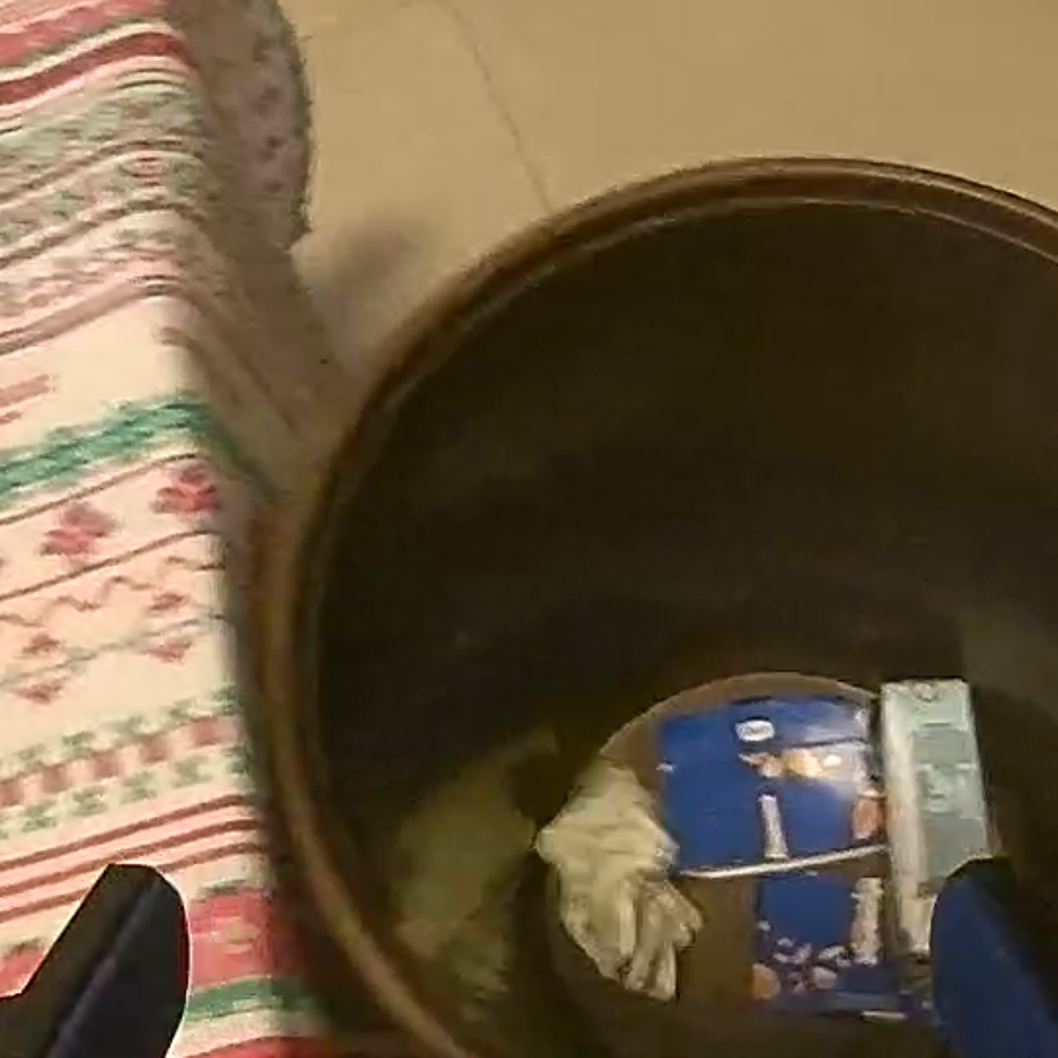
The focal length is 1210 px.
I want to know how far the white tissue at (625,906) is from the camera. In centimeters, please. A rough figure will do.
47 centimeters
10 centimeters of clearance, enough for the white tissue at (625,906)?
yes
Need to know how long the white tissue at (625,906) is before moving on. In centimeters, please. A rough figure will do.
9 centimeters
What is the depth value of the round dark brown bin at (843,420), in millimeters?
379 millimeters
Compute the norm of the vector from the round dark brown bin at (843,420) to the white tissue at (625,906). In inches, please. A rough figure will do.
8 inches
